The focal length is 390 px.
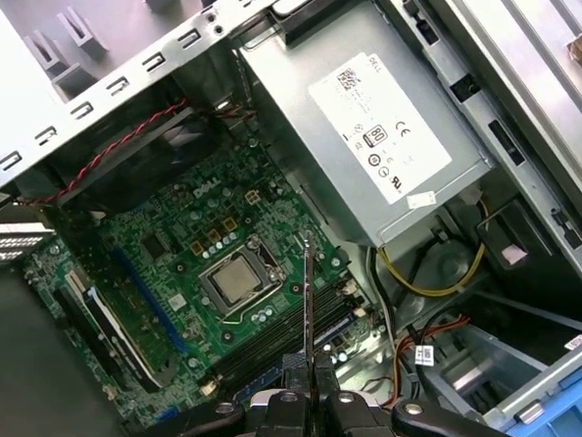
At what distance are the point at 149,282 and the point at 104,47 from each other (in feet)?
0.730

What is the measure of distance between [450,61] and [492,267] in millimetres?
209

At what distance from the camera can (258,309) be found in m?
0.349

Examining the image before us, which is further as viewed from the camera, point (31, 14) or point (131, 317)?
point (31, 14)

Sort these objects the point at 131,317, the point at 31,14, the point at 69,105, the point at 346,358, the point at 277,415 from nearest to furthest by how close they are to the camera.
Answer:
the point at 277,415 < the point at 69,105 < the point at 131,317 < the point at 346,358 < the point at 31,14

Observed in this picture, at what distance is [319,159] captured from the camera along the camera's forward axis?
0.697 ft

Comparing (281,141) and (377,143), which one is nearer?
(377,143)

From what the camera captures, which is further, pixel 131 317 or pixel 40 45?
pixel 40 45

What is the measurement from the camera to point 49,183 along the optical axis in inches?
8.37

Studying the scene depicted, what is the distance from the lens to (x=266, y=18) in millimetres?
211

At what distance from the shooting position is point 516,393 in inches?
8.13

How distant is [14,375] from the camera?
0.902 ft

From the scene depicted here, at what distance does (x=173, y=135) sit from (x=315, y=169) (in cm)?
9.0

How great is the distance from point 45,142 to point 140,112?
0.163 feet

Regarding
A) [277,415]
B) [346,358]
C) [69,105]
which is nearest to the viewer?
[277,415]

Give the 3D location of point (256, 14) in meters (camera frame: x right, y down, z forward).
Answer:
(-0.018, -0.107, 0.202)

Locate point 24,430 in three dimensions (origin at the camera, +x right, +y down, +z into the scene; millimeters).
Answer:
(-179, 143, 256)

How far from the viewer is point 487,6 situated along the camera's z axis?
0.655 feet

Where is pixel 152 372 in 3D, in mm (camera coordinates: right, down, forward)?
(-99, 110, 274)

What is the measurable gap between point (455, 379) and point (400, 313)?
0.079 m

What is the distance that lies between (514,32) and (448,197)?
0.091m

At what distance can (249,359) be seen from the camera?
1.125 ft

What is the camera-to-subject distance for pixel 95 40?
0.345m
